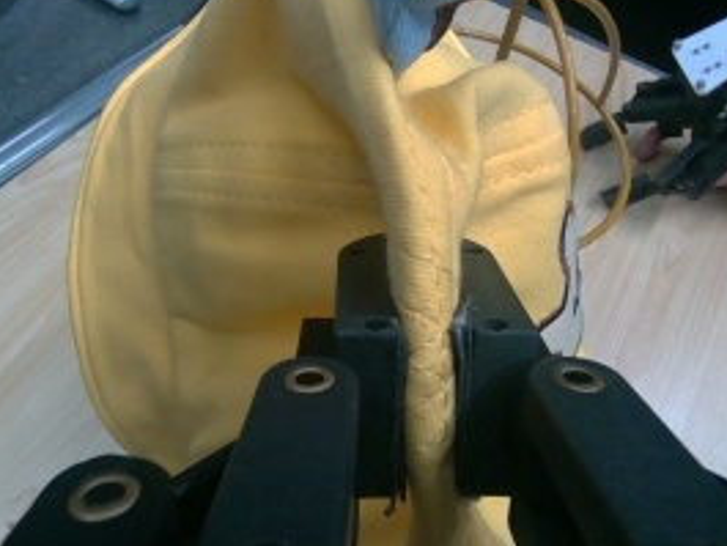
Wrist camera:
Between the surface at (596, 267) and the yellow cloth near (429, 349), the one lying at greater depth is the surface at (596, 267).
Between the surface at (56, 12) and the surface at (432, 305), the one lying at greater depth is the surface at (56, 12).
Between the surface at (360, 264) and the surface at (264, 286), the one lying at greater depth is the surface at (264, 286).
